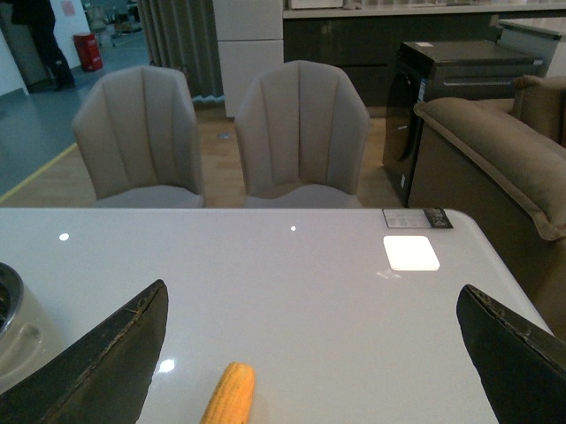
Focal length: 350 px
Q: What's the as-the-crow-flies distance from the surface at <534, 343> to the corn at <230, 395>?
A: approx. 14.4 inches
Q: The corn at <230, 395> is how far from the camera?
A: approx. 14.9 inches
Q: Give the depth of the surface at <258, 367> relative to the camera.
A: approx. 18.3 inches
